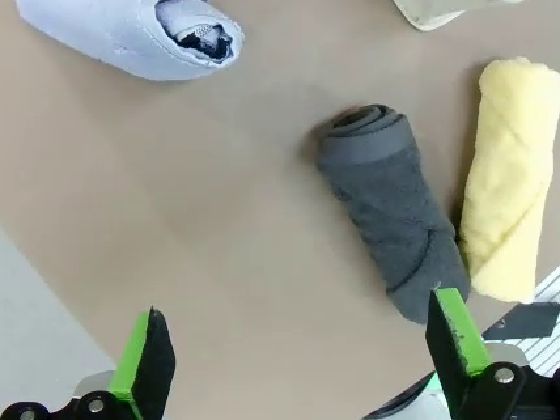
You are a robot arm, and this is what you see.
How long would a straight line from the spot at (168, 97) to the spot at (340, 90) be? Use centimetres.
I get 15.4 centimetres.

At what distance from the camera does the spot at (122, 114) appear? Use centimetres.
That's 39.0 centimetres.

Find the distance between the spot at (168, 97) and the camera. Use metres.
0.393 metres or so.

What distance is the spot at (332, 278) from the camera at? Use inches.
That's 18.2 inches.

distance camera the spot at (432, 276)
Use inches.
It's roughly 15.4 inches from the lens.

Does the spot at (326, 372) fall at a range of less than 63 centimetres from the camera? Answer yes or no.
yes

